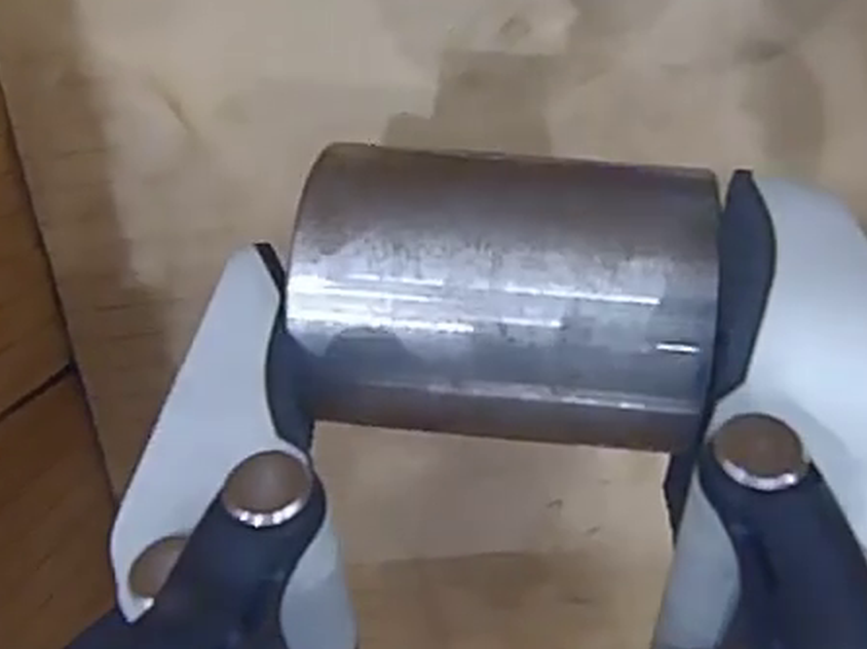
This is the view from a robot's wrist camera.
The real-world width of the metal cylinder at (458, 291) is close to 0.033 metres.
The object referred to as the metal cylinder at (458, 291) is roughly 0.049 metres long.
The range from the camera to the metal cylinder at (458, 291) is 0.108 metres.
